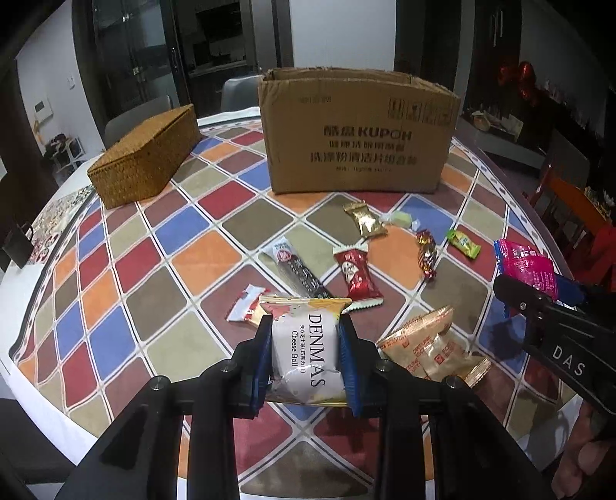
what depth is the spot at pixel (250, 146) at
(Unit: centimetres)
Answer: 41.5 centimetres
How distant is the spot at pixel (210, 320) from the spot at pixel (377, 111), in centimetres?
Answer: 27.1 centimetres
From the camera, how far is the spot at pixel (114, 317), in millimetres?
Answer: 201 millimetres
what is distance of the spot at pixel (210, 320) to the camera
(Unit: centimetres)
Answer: 20.1 centimetres
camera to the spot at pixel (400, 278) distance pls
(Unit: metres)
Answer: 0.219 metres
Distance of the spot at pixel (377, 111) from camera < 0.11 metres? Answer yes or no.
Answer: no
